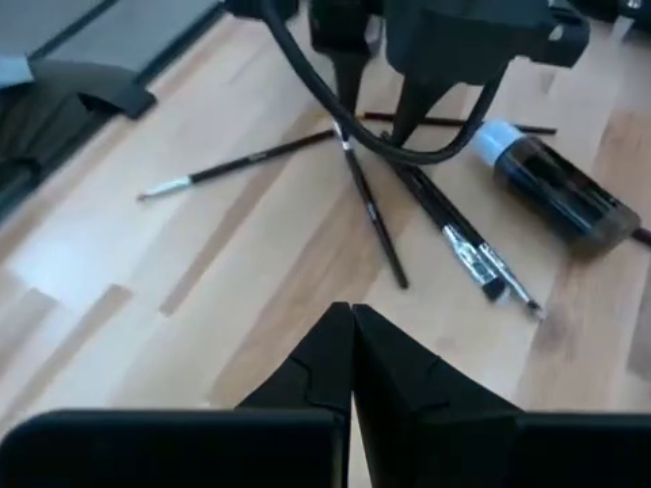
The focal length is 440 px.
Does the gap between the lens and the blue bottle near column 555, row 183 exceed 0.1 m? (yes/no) yes
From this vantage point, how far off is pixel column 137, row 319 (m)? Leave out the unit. 0.243
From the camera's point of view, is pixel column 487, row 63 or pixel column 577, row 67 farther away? pixel column 577, row 67
